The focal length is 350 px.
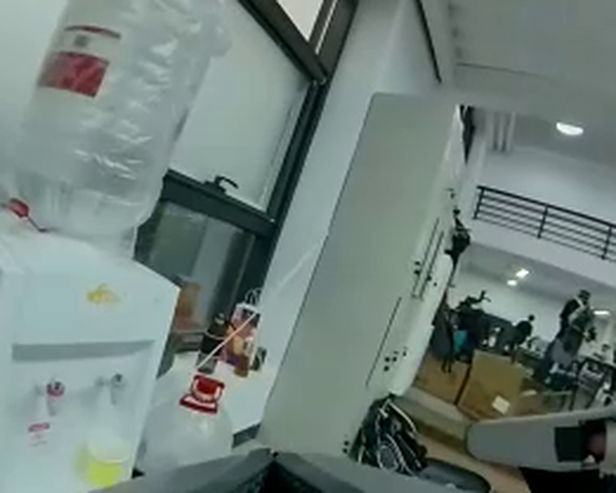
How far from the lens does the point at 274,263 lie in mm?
1813

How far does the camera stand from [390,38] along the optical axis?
70.83 inches

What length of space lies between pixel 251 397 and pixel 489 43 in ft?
9.506

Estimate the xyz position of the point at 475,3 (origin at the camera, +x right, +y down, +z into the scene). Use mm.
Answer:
(1138, -1634, 2095)

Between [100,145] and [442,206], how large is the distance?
167.5 centimetres

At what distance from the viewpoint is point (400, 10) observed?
181.9cm

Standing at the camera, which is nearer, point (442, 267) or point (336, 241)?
point (336, 241)

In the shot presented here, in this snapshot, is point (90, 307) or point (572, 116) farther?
point (572, 116)

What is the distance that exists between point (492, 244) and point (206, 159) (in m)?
7.205

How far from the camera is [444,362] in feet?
8.551

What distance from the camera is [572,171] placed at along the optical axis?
21.395ft

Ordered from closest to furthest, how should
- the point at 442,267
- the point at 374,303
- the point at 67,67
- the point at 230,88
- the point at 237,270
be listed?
the point at 67,67, the point at 230,88, the point at 374,303, the point at 237,270, the point at 442,267

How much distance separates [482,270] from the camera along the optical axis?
721.3cm

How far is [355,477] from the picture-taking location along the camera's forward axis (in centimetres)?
8.7

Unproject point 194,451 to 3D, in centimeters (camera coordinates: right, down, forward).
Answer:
(-31.4, 58.2, 87.5)

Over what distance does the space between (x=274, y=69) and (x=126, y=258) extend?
4.432 feet

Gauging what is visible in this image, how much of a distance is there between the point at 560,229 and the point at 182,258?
7648 mm

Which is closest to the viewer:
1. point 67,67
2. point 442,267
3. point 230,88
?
point 67,67

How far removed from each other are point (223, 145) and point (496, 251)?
23.415 feet

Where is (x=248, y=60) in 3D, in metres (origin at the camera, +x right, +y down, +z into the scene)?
(-0.235, -0.794, 1.422)

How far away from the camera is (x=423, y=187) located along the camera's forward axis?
5.163 ft

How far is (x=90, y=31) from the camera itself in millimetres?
414

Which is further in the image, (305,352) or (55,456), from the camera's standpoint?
(305,352)
